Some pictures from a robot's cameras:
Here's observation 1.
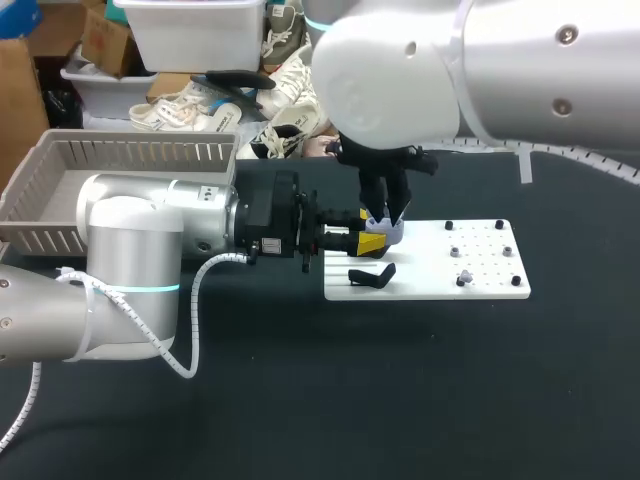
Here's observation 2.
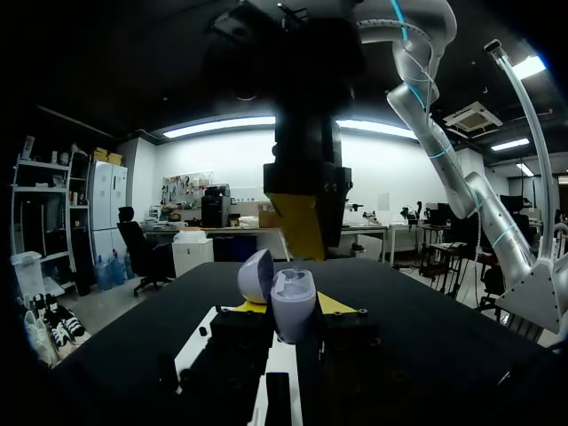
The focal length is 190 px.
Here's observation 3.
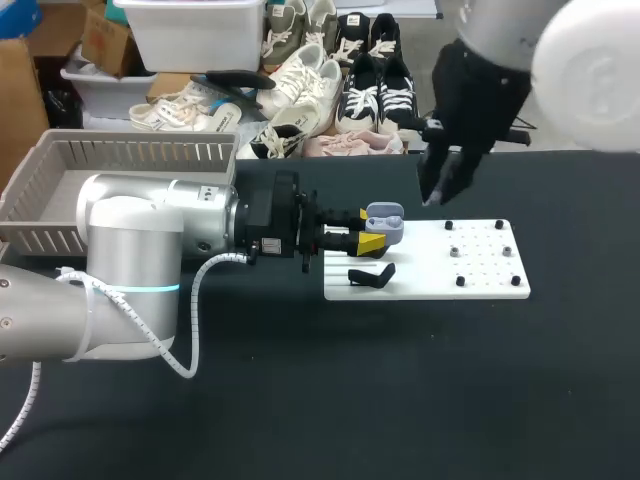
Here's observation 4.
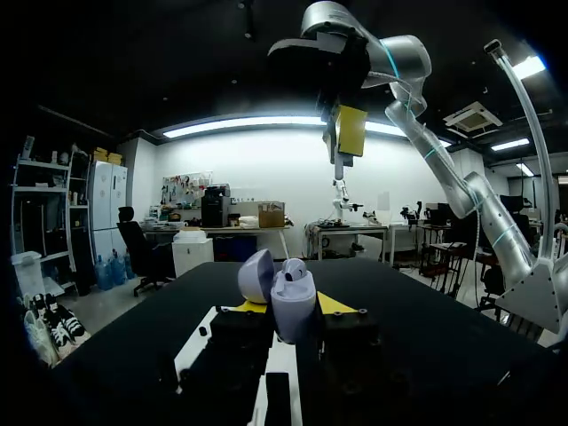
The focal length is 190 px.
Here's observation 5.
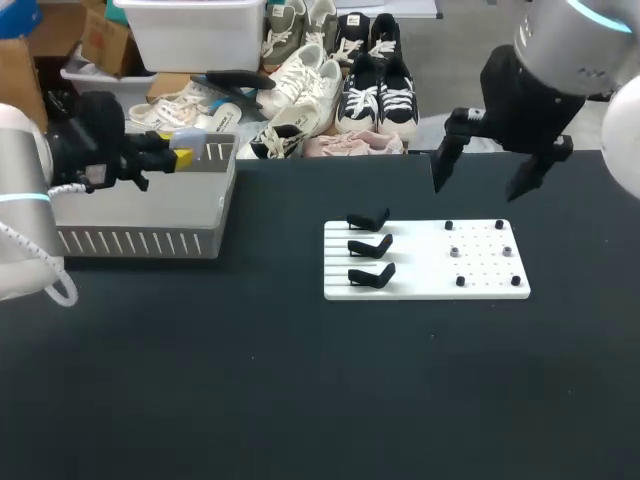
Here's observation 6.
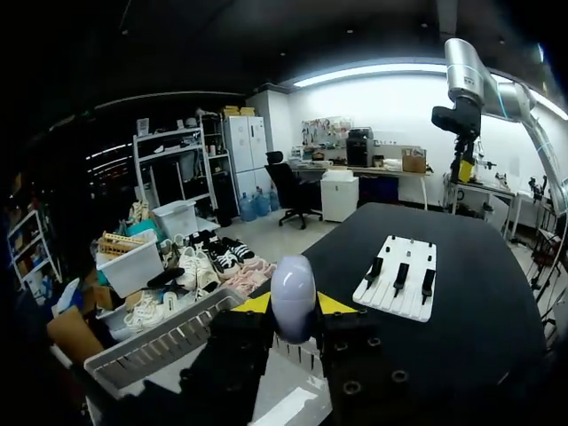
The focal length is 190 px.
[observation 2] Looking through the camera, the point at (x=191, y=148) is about 9.9 ft away.
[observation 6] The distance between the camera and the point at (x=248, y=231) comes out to 8.9 ft.
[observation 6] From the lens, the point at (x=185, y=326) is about 0.7 ft away.
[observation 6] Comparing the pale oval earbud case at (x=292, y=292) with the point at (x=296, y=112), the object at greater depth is the point at (x=296, y=112).
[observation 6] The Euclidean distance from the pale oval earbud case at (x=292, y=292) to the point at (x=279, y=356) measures 0.7 ft.
